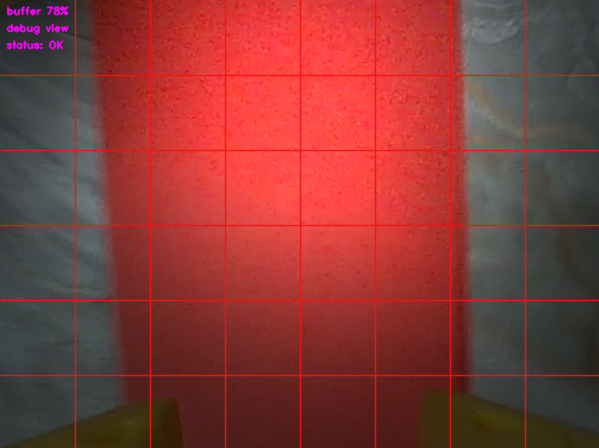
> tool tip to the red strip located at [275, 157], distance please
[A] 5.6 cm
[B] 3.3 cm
[A] 5.6 cm
